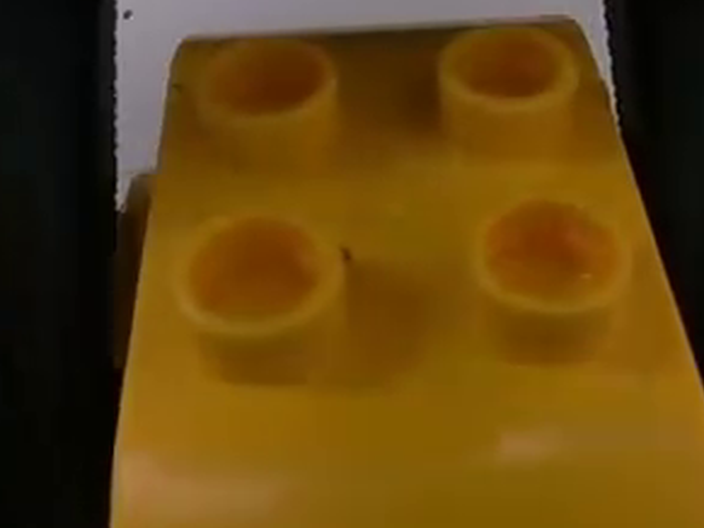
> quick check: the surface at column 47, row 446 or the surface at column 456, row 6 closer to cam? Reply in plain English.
The surface at column 47, row 446 is nearer.
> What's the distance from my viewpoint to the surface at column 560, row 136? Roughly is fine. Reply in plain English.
7cm from the camera.
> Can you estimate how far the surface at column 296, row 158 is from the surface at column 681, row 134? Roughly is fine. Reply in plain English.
Just about 3cm.
